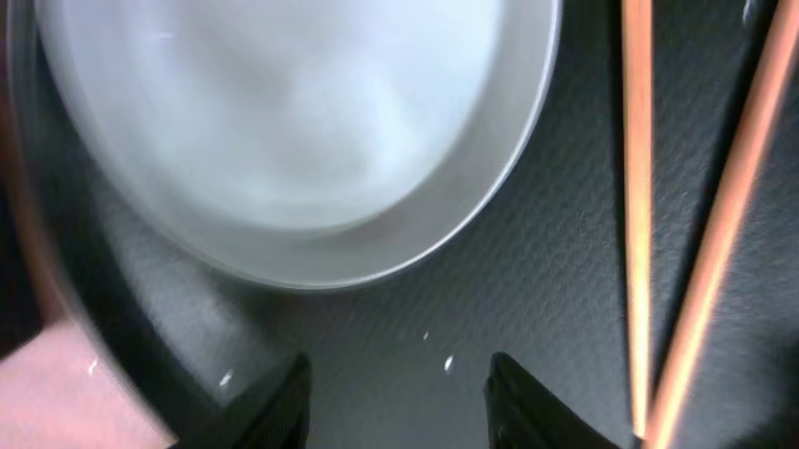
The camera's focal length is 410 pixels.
**Question:** pointing at the chopsticks at pixel (637, 198): required horizontal and vertical move
**Answer:** 0.084 meters right / 0.020 meters up

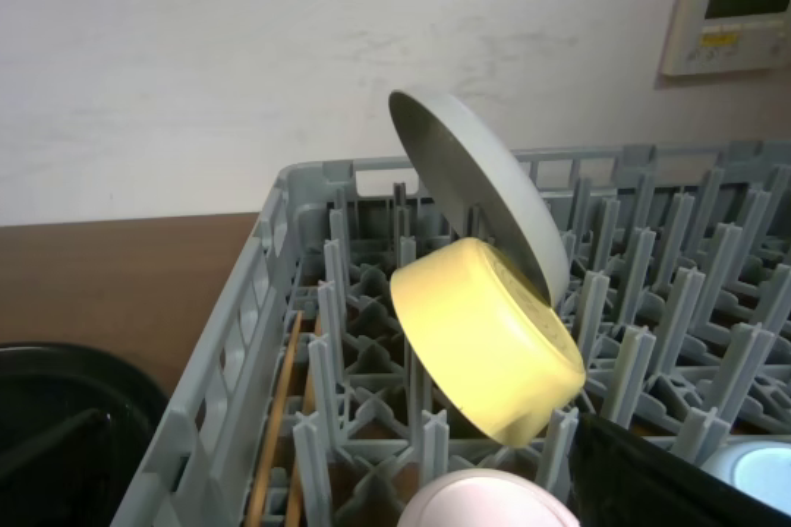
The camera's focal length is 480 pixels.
**Question:** pointing at the pink cup at pixel (484, 505): required horizontal and vertical move
**Answer:** 0.044 meters right / 0.056 meters down

